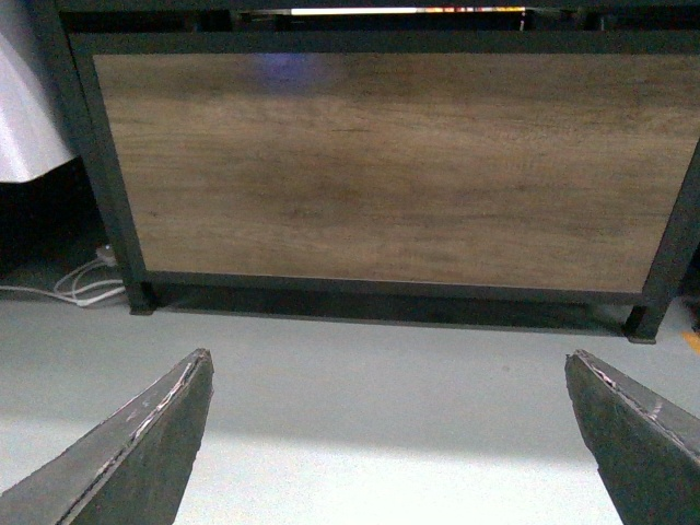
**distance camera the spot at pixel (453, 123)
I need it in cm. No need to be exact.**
68 cm.

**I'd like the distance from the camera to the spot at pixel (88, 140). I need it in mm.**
749 mm.

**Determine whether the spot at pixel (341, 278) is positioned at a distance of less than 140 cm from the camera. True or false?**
True.

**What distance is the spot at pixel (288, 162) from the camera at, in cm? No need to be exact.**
74 cm.

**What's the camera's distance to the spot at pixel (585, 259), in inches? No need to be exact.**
31 in.

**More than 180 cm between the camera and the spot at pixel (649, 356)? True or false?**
False.

